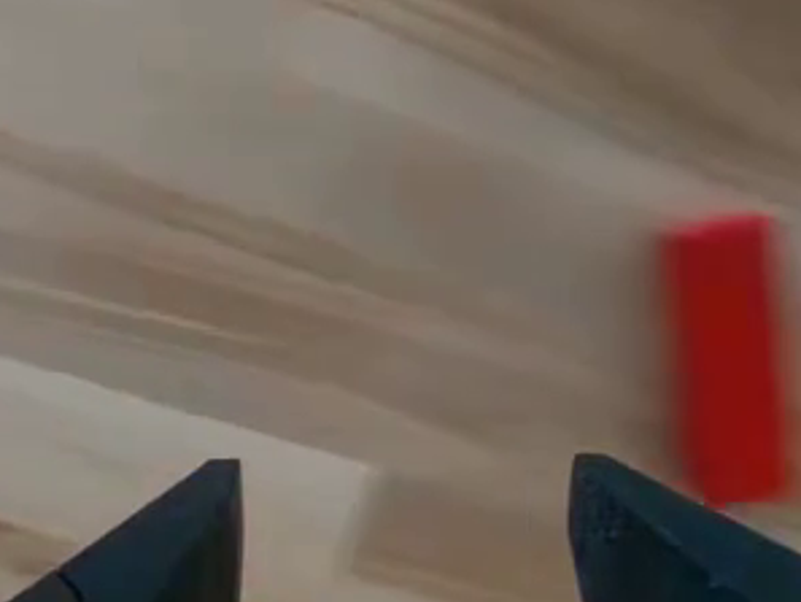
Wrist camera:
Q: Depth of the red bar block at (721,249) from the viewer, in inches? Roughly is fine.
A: Relative to the camera, the red bar block at (721,249) sits at a depth of 9 inches.
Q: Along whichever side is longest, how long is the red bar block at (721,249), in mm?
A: In real life, the red bar block at (721,249) is about 78 millimeters long.
